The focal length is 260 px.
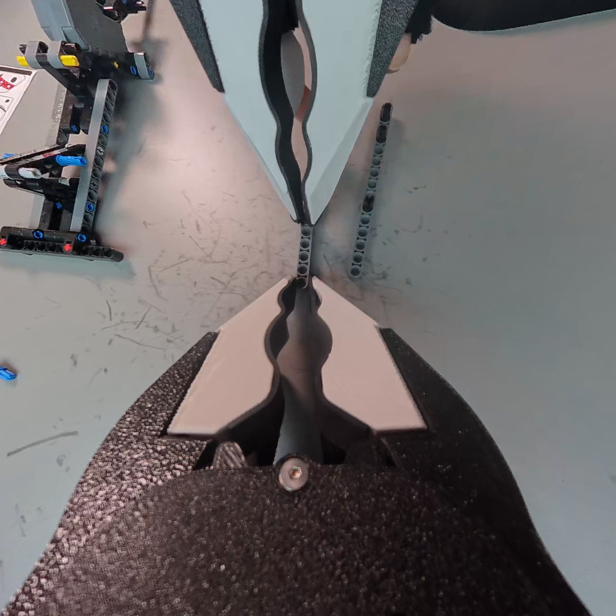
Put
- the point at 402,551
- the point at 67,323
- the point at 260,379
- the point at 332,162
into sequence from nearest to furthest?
1. the point at 402,551
2. the point at 260,379
3. the point at 332,162
4. the point at 67,323

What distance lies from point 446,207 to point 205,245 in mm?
152

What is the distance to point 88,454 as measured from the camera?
0.146 metres

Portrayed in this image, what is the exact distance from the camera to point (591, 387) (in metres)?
0.127

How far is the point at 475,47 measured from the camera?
177mm

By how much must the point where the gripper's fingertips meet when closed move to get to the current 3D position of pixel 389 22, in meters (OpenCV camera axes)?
(0.024, -0.071, -0.075)

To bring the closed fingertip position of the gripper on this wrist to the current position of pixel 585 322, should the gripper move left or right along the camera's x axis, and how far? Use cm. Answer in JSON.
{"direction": "right", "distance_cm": 14.3}

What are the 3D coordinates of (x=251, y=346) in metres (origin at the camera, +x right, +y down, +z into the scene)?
(-0.020, 0.013, 0.089)

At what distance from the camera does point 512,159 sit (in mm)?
157

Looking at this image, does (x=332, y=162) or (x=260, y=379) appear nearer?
(x=260, y=379)

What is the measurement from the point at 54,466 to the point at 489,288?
10.41 inches

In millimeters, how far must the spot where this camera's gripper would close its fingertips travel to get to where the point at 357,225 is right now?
48

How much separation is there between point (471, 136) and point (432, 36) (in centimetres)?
8.8

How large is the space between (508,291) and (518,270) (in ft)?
0.045

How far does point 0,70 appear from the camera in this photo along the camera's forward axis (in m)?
0.224

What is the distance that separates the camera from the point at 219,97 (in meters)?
0.194

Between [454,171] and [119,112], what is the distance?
9.85 inches

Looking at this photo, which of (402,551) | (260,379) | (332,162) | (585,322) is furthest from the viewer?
(585,322)

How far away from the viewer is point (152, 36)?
0.705ft

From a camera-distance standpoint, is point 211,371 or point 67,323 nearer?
point 211,371

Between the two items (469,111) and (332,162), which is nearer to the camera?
(332,162)

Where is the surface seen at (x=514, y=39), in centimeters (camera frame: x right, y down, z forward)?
(14.0, -18.2, 17.5)

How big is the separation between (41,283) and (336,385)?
0.711ft

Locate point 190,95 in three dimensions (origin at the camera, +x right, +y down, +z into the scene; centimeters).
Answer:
(-8.9, -16.2, 19.7)

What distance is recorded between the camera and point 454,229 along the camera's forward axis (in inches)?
5.99

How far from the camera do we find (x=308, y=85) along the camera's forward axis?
7.30 inches

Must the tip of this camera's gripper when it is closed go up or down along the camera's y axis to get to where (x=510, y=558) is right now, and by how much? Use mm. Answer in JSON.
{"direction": "down", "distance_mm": 55}
